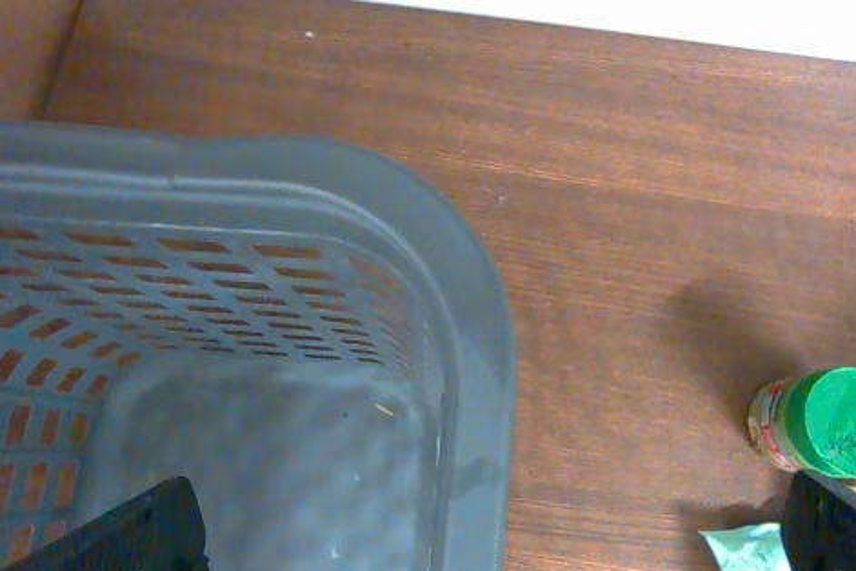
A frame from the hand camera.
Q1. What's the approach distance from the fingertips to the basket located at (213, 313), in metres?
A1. approx. 0.201m

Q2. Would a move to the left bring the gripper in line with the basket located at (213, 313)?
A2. yep

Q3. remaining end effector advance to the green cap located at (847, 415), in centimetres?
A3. approx. 21.7cm

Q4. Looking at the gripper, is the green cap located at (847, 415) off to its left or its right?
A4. right

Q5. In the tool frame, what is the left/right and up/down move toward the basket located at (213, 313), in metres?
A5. left: 0.147m, down: 0.069m

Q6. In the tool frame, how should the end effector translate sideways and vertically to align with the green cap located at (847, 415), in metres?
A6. right: 0.212m, down: 0.146m

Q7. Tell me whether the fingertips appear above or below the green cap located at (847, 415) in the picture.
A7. below

